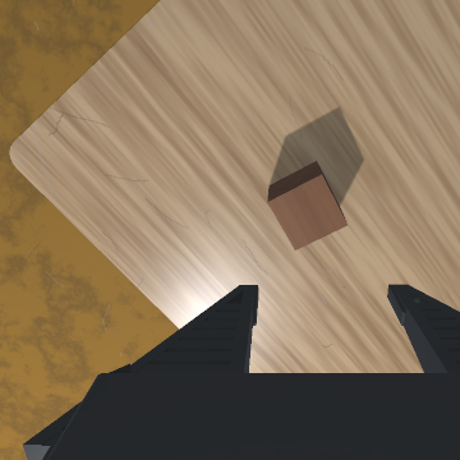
How far do the arm's fingertips sit from pixel (352,220)? Measure in cm.
Answer: 10.4 cm
depth from camera for the cube at (306,206)
Measure in cm.
Answer: 18.7 cm
Estimate the camera's range to pixel (193,124). Measure in cm.
Answer: 20.1 cm
how much to nudge the hand left or right for pixel (268,299)
Measure in cm.
Answer: 1.8 cm to the left
on the wrist cam picture how far up or down is the cube at (306,206) from where the fingers aim
Measure in cm.
Answer: 0.3 cm up
I need the approach-axis distance from the fingertips to pixel (268,299). Measure in cm.
Answer: 10.1 cm
In the image from the wrist camera, what shift lines the gripper up on pixel (193,124)? Measure in cm.
Answer: 5.4 cm to the left, 3.6 cm up
